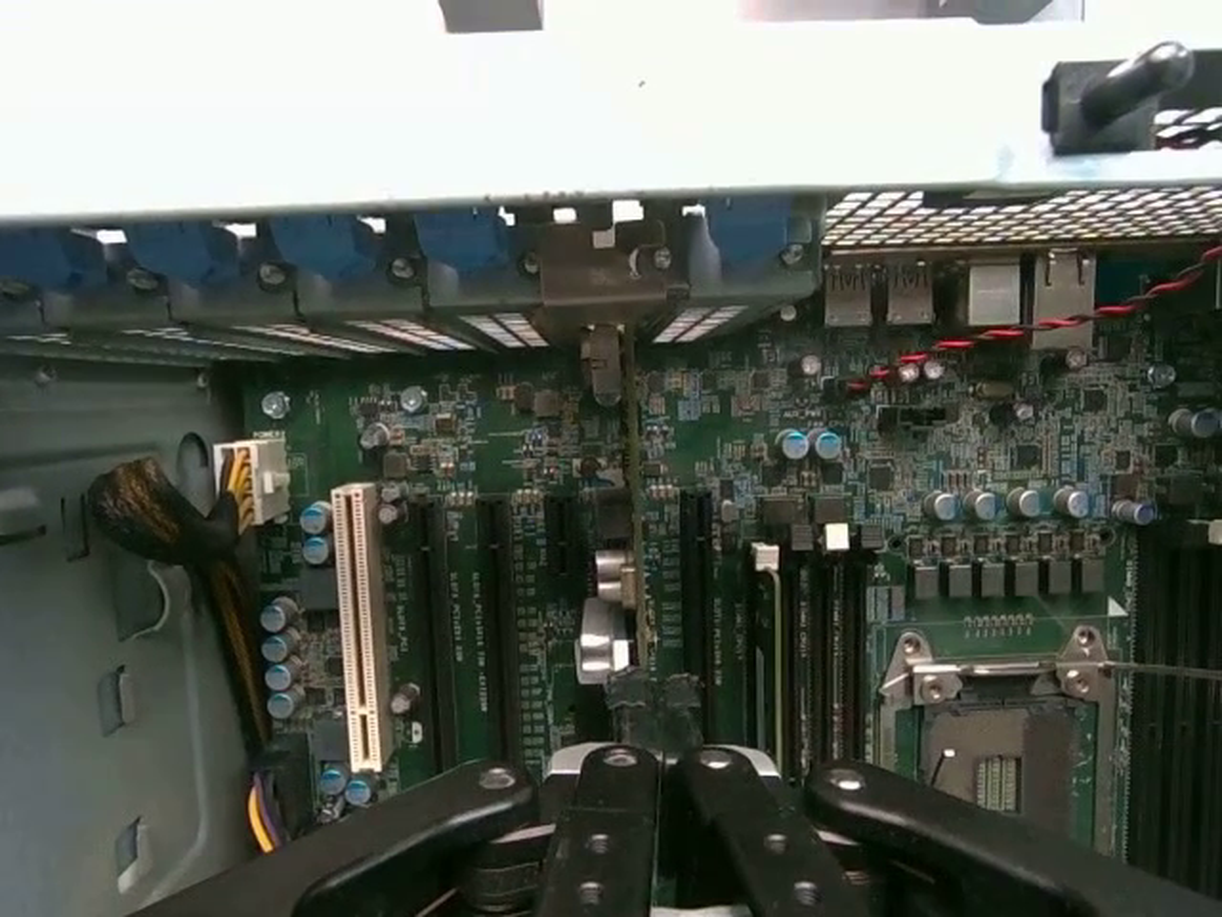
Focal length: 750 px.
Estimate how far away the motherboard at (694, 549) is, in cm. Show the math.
Real size ≈ 27.5 cm
Edges: (259, 531), (1137, 569)
Size in pixels = √((1137 - 259)² + (569 - 531)²) = 879 px
Depth = focal length × real size / size in pixels = 750 × 27.5 / 879 = 23.5 cm
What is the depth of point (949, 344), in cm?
19.0
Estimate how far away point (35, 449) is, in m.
0.153
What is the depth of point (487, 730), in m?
0.237
